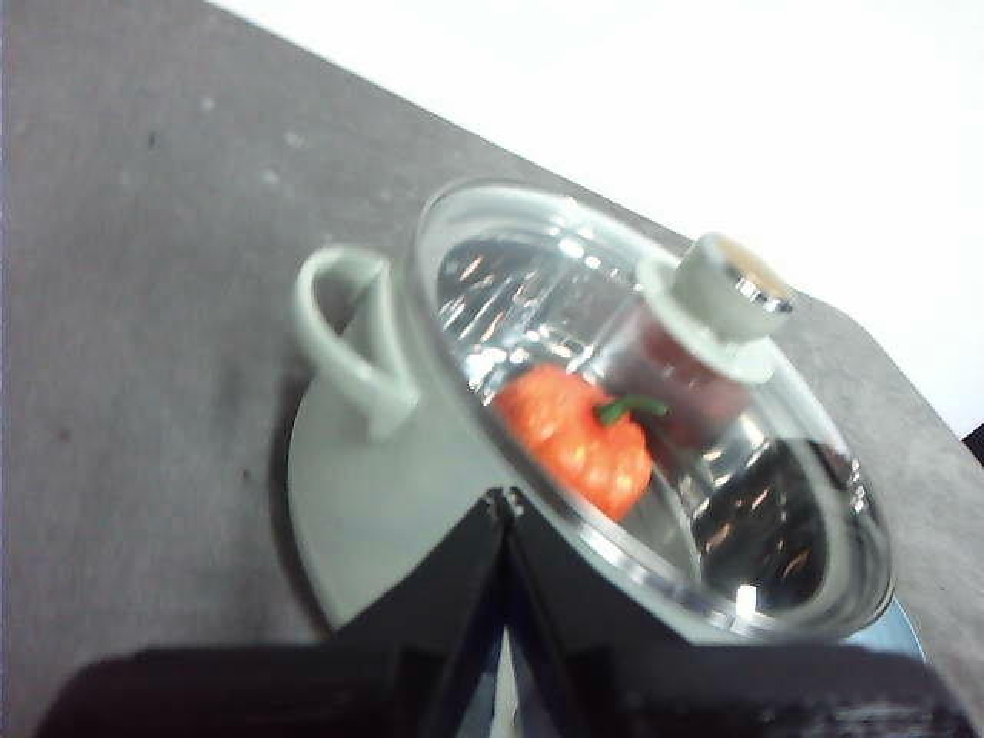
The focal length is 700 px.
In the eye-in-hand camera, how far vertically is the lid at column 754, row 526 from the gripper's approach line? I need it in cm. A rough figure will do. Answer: down 13
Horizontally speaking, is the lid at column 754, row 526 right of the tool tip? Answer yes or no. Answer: Yes.
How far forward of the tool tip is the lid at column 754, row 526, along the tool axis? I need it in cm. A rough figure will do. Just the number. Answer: 19
